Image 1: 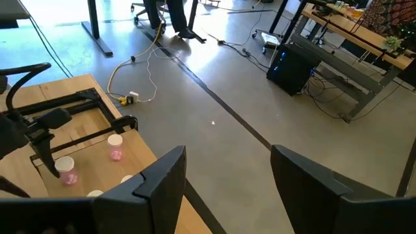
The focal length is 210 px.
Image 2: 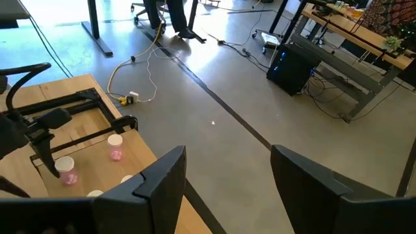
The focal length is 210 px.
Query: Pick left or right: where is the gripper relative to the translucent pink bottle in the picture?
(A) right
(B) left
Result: A
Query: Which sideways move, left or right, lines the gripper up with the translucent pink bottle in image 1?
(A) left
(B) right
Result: A
